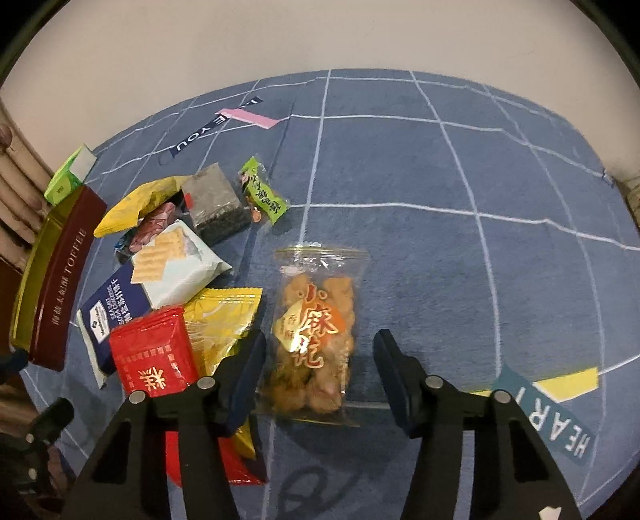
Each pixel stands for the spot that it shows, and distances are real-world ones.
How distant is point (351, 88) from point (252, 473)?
0.389m

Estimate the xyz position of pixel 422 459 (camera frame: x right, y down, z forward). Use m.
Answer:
(0.027, 0.048, 0.046)

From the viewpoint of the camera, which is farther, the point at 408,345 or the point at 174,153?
the point at 174,153

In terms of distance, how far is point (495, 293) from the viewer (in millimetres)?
125

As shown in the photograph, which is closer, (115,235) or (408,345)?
(408,345)

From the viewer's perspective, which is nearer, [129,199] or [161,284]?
[161,284]

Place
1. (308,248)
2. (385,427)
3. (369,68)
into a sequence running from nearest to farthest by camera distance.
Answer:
1. (385,427)
2. (308,248)
3. (369,68)

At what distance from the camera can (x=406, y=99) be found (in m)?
0.228

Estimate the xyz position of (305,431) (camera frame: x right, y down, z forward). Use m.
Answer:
(-0.007, 0.084, 0.110)

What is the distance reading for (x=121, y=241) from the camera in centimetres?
15.8

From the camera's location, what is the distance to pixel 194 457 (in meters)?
0.043

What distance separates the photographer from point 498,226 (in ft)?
0.470

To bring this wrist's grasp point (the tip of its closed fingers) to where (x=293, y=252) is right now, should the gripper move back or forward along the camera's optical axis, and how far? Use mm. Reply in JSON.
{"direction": "forward", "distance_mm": 26}

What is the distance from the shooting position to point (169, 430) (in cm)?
6.1

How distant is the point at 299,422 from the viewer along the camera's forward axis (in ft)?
0.369

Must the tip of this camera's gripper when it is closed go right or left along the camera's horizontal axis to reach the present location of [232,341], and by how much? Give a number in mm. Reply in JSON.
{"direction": "left", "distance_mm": 46}

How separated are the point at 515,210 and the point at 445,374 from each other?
14.2cm

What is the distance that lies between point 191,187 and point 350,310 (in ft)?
0.486

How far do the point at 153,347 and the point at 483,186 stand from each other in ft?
0.815

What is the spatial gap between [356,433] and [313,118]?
0.275 m

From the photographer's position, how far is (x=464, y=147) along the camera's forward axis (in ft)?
0.595

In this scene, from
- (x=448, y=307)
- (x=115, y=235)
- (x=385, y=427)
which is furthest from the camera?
(x=115, y=235)

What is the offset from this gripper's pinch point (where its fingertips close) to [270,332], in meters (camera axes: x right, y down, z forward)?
(-0.029, -0.002, 0.007)

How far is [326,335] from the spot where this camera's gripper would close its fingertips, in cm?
1.8

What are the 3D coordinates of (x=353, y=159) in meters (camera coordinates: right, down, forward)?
(0.028, -0.094, 0.188)

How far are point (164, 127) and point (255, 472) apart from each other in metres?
0.466

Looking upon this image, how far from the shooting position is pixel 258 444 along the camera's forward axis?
109 mm
